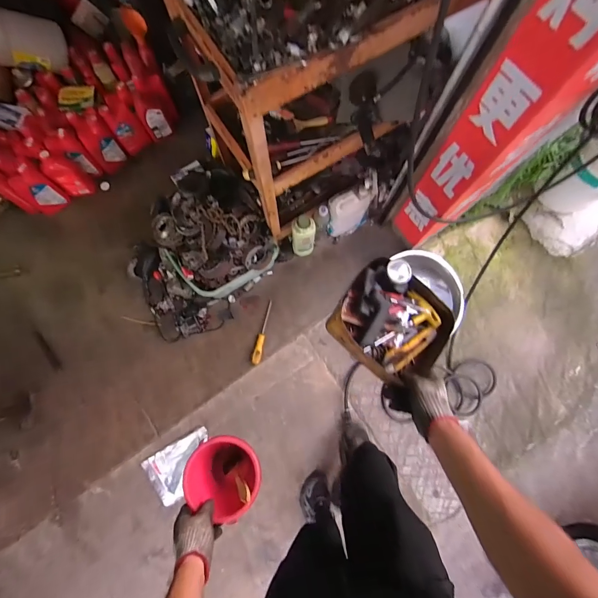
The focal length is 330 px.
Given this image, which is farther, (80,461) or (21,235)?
(21,235)

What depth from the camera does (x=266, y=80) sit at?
0.61 m

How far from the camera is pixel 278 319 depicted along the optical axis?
132.3 cm

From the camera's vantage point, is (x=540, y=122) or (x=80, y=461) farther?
(x=80, y=461)

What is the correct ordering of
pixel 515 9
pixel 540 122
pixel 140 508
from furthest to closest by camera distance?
pixel 140 508, pixel 540 122, pixel 515 9

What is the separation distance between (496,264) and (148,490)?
5.731 ft

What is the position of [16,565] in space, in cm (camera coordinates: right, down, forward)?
(-101.8, 95.9, 117.1)

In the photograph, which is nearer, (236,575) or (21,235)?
(236,575)

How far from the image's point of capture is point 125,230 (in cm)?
138.6

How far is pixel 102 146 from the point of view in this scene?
1.34 meters

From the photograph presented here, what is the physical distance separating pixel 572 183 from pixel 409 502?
1.79 meters

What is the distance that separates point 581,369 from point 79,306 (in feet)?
7.58

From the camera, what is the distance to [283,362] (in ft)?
4.25

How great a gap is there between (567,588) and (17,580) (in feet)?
5.55

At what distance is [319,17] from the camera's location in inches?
25.57

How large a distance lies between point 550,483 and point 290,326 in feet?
4.49

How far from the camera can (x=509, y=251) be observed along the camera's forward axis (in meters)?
1.57

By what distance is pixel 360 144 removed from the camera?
38.39 inches

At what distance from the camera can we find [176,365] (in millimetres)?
1271

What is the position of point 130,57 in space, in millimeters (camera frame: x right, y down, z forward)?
(-717, -1026, 1381)

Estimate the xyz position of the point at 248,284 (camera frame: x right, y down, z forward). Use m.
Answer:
(-0.209, -0.058, 1.330)

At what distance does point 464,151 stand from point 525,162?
2.050 ft

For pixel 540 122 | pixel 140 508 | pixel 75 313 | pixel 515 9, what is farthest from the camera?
pixel 75 313
